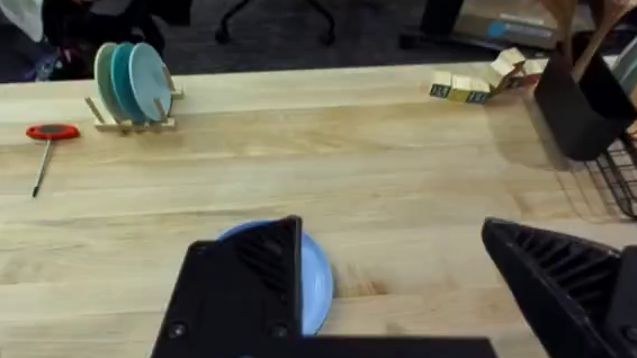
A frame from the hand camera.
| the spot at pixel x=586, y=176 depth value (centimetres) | 63.9 |
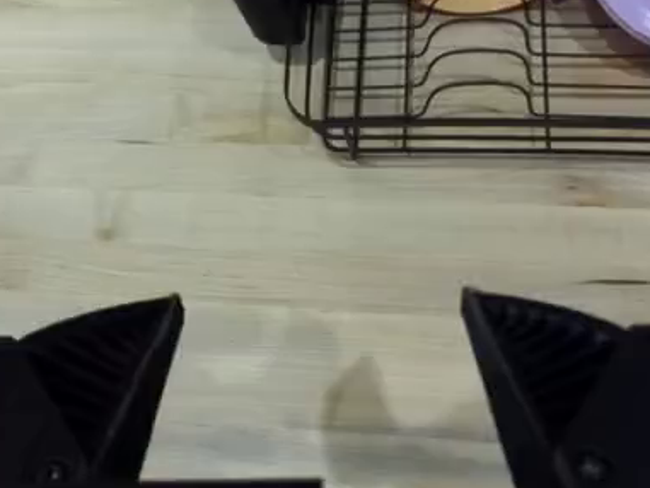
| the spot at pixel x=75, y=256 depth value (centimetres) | 52.2 |
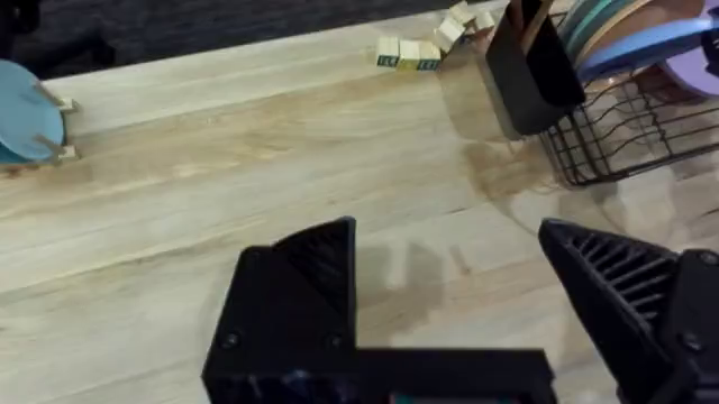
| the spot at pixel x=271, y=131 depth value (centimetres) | 57.9 |
